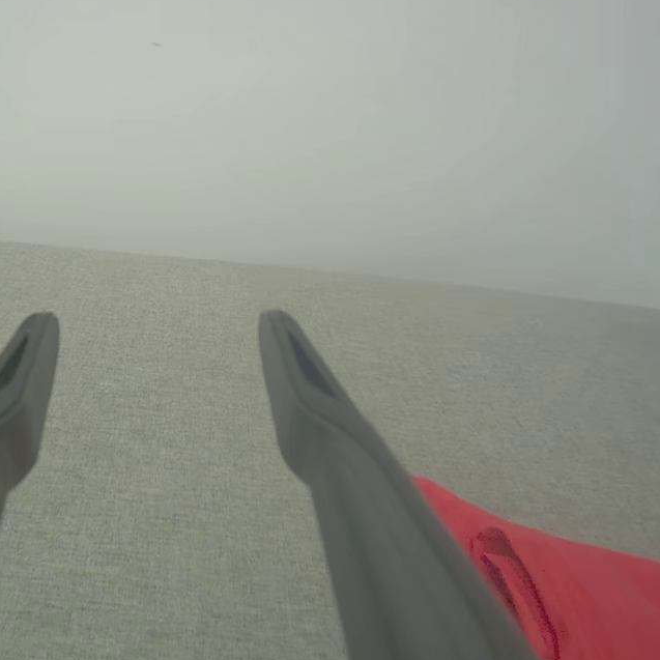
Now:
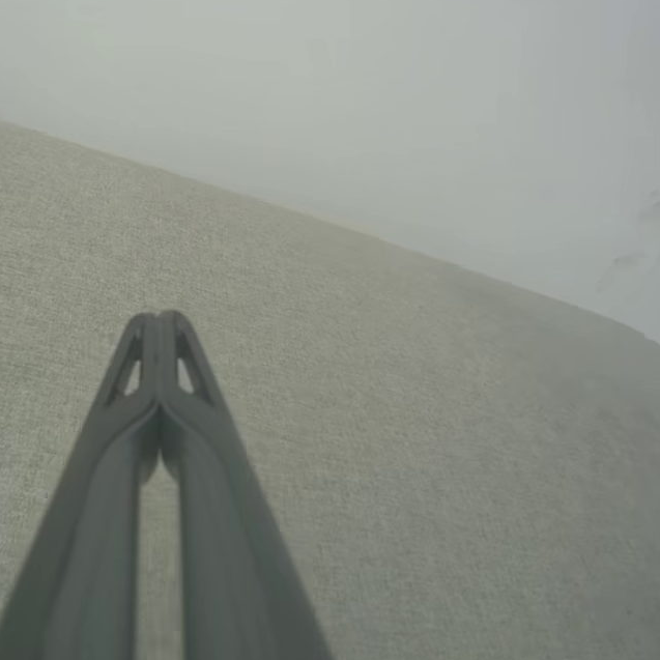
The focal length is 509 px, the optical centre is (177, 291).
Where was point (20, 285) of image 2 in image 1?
[153, 426]
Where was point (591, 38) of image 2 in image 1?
out of view
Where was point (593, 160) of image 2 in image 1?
out of view
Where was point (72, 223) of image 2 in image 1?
[189, 347]
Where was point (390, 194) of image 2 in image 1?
[507, 236]
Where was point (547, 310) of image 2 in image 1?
out of view
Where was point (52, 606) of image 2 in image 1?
on the gripper
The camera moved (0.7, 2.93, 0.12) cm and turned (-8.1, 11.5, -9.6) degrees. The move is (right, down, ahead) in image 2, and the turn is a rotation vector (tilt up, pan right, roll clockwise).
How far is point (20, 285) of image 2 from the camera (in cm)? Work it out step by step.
Match in image 1: (153, 426)
Lens distortion: small
Without the rotation = (153, 426) rotated by (8.1, -11.5, 9.6) degrees = (34, 340)
Shift in y = 340 - 285 = 55 px
Pixels from centre = 340 - 291 = 49 px
Depth = (focal length · move down - pixels from centre · move ahead) / shift = (509 · 2.93 - 49 · 0.12) / 55 = (1491.37 - 5.88) / 55 = 1485.49 / 55 = 27.0 cm
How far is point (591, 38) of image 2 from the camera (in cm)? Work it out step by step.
Match in image 1: out of view, so can't triangulate
Depth ≈ 56.1 cm
